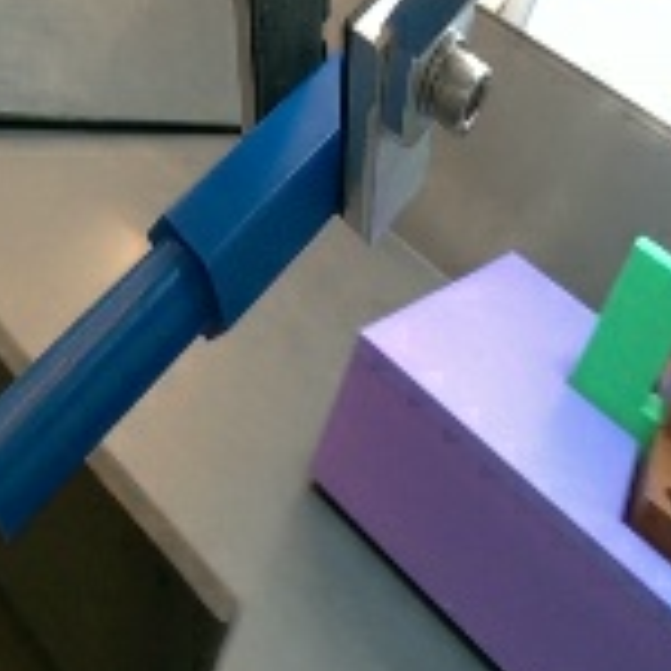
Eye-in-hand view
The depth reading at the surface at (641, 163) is 19 inches.
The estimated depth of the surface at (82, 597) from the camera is 6 inches.
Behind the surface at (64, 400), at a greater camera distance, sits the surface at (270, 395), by 8 inches.
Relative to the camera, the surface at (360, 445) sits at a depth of 10 inches.
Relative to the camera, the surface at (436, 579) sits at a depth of 10 inches.
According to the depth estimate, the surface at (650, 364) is 12 inches from the camera.
